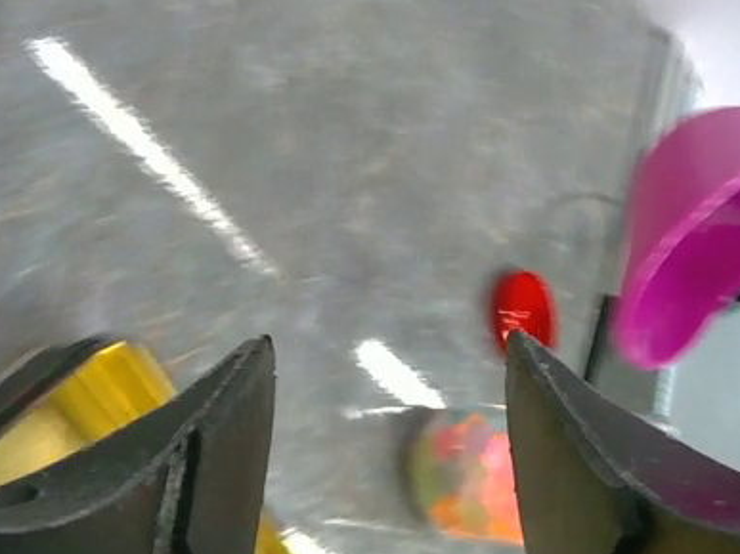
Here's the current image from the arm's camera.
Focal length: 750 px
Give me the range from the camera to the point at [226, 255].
around 0.334 meters

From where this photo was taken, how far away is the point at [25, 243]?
around 0.269 meters

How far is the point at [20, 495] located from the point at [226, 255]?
around 0.262 meters

